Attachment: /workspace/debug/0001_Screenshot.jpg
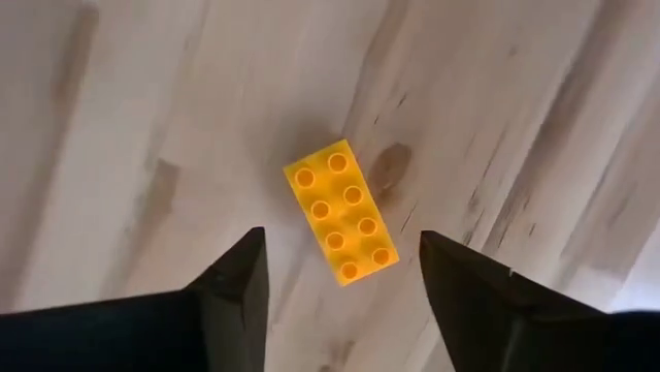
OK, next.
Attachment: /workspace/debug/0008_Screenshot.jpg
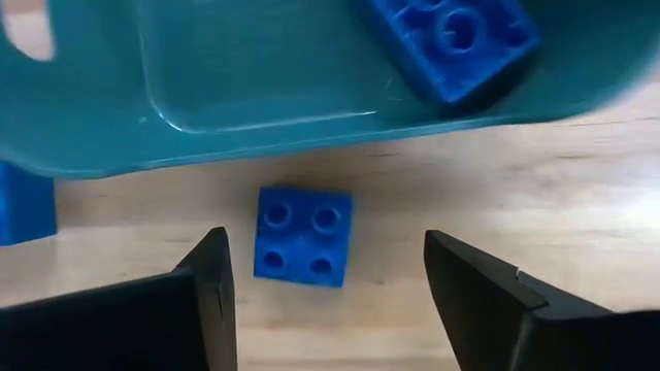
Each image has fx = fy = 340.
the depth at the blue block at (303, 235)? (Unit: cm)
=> about 12.0 cm
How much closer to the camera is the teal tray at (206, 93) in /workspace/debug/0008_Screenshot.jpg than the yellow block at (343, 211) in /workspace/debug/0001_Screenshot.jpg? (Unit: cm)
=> 2.1 cm
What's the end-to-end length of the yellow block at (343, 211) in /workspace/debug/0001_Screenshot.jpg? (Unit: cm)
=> about 6.3 cm
